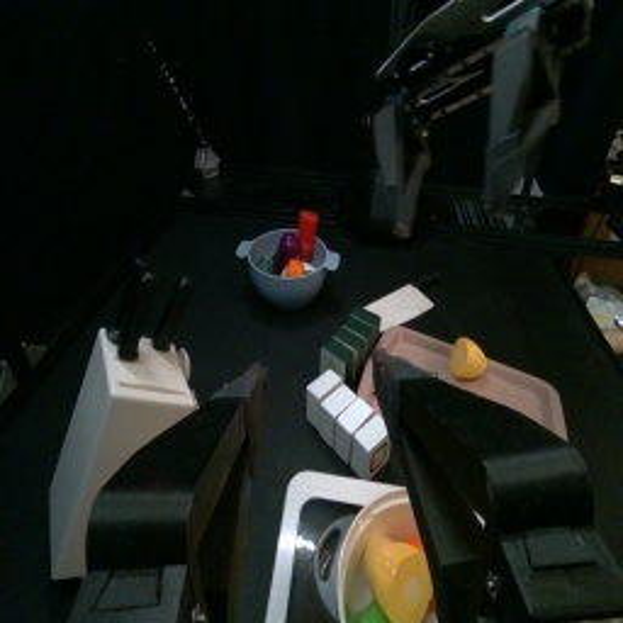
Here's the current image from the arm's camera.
Which of the spot at <227, 295> and the spot at <35, 495> is the camera farther from?
[1] the spot at <227, 295> [2] the spot at <35, 495>
=> [1]
how far away is the spot at <88, 217> from the camera in this shot
[1] 0.537 m [2] 1.162 m [3] 0.248 m
=> [1]
Give the depth of the spot at <429, 285> relative to the camera.
[1] 0.620 m [2] 1.094 m [3] 1.928 m
=> [1]
How far does the spot at <115, 356> lie from the point of view of this shot?
[1] 0.282 m [2] 0.115 m [3] 0.074 m [4] 0.180 m
=> [1]
i need the depth for the spot at <25, 346>
[1] 0.439 m [2] 0.242 m [3] 0.134 m
=> [1]
Estimate depth: the spot at <609, 142>.
[1] 0.843 m [2] 1.281 m [3] 0.555 m [4] 1.946 m
=> [1]
need distance the spot at <429, 285> to the spot at <609, 142>
[1] 1.050 m [2] 0.581 m
=> [2]
